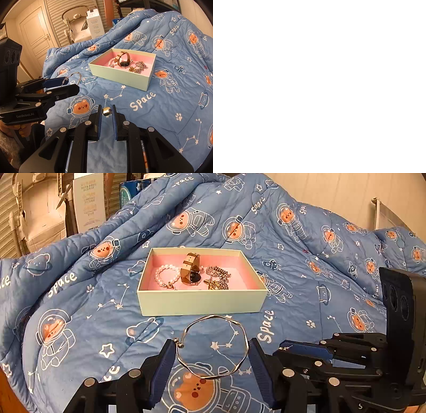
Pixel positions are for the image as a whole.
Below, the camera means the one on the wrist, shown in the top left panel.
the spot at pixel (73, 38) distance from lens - 106 cm
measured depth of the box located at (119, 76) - 22 cm
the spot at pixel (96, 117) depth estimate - 9 cm
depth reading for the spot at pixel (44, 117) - 6 cm
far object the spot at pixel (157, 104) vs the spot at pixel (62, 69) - the spot at pixel (62, 69)
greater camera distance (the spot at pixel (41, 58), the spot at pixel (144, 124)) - the spot at pixel (41, 58)
